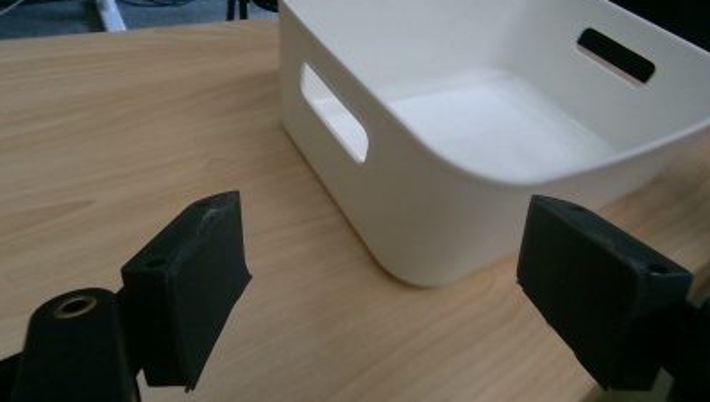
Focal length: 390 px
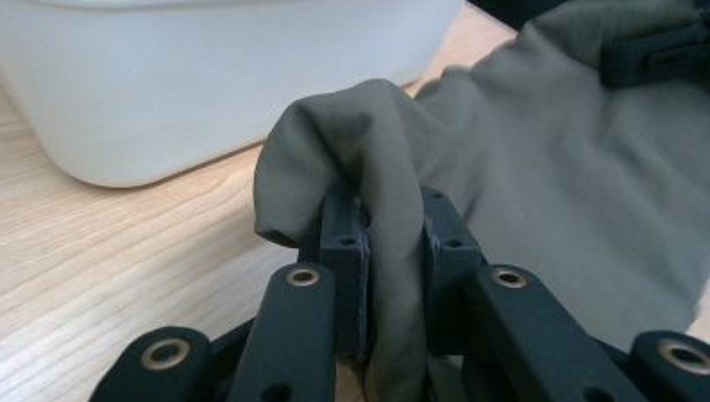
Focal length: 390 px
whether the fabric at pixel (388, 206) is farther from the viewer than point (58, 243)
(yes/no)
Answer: no
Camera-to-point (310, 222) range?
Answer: 10.1 centimetres
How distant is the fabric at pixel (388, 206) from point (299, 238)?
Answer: 2.8 centimetres
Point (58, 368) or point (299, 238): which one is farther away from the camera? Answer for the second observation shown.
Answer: point (58, 368)
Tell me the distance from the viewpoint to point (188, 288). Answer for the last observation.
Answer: 15.9 centimetres
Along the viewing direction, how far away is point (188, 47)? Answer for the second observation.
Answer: 13.8 centimetres
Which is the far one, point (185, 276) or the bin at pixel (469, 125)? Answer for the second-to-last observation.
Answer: the bin at pixel (469, 125)
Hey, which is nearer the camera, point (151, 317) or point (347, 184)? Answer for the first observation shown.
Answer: point (151, 317)
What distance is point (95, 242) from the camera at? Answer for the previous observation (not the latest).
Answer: 19.9 centimetres
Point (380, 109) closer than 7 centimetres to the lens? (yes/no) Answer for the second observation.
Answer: no
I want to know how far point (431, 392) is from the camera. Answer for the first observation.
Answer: 18.0 centimetres
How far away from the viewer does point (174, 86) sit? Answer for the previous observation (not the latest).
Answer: 29.8 centimetres
